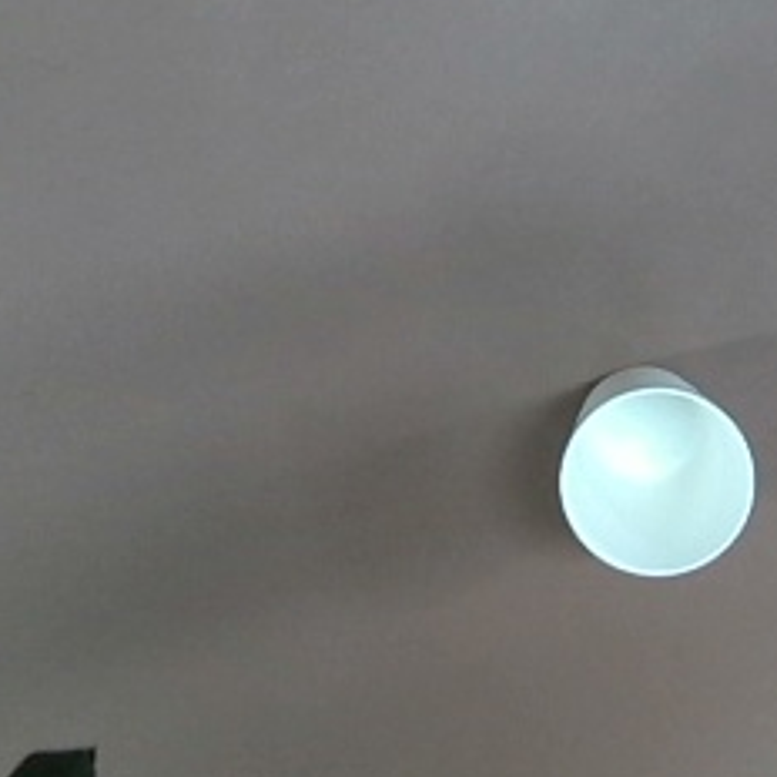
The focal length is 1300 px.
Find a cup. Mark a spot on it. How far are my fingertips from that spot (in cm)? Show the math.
Where the fingertips would meet: pixel (481, 765), depth ≈ 16.4 cm
Cup: pixel (651, 470), depth ≈ 57.9 cm
Ahead = object depth - fingertip depth = 57.9 - 16.4 = 41.5 cm
Right of the fingertips ≈ 4.8 cm
Down from the fingertips ≈ 1.9 cm
Distance = √(ahead² + right² + down²) = √(41.5² + 4.8² + 1.9²) = 41.8 cm
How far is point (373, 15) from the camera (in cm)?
55.4
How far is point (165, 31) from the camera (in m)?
0.554
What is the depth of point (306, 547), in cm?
59.5
